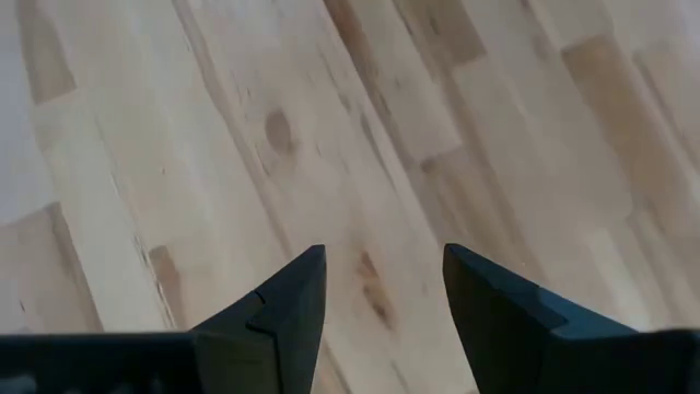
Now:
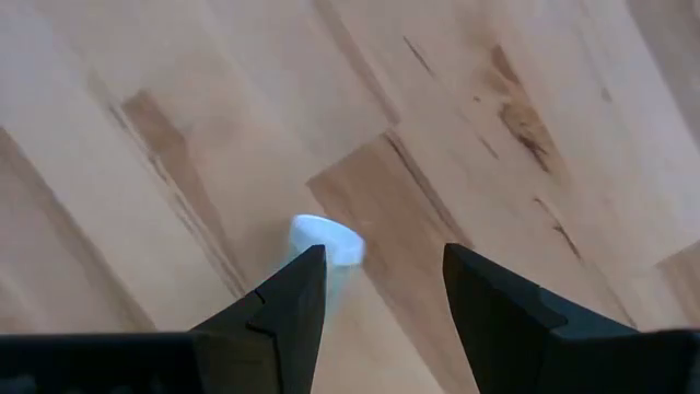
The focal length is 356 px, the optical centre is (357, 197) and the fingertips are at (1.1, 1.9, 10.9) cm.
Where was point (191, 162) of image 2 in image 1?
[180, 291]
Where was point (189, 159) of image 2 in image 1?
[180, 289]
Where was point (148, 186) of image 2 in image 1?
[149, 301]
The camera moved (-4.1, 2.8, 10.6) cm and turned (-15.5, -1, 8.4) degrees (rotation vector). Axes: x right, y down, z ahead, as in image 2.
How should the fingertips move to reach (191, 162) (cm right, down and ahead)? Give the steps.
In image 1: (180, 291)
Lens distortion: small
Corrected for the turn = (180, 291) rotated by (15.5, 1, -8.4) degrees = (203, 216)
Parallax in y = 216 - 162 = 54 px
Pixels from centre = 216 - 197 = 19 px
Depth = (focal length * move down - pixels from centre * move ahead) / parallax = (356 * 2.8 - 19 * 10.6) / 54 = (996.8 - 201.4) / 54 = 795.4 / 54 = 14.7 cm
Right of the camera = (x - centre x) * depth / focal length = (191 - 357) * 14.7 / 356 = -6.9 cm
Down from the camera = (y - centre y) * depth / focal length = (162 - 197) * 14.7 / 356 = -1.4 cm
Offset = (right, down, depth) - fingertips = (-6.9, -1.4, 14.7) - (1.1, 1.9, 10.9) = (-8.0, -3.3, 3.8) cm
Between the fingers? no
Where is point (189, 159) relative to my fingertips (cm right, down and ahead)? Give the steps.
In image 1: (180, 289)
Lens distortion: small
Corrected for the turn = (180, 289) rotated by (15.5, 1, -8.4) degrees = (202, 214)
Parallax in y = 214 - 159 = 55 px
Pixels from centre = 214 - 197 = 17 px
Depth = (focal length * move down - pixels from centre * move ahead) / parallax = (356 * 2.8 - 17 * 10.6) / 55 = (996.8 - 180.2) / 55 = 816.6 / 55 = 14.8 cm
Right of the camera = (x - centre x) * depth / focal length = (189 - 357) * 14.8 / 356 = -7.0 cm
Down from the camera = (y - centre y) * depth / focal length = (159 - 197) * 14.8 / 356 = -1.6 cm
Offset = (right, down, depth) - fingertips = (-7.0, -1.6, 14.8) - (1.1, 1.9, 10.9) = (-8.1, -3.5, 3.9) cm
Between the fingers? no
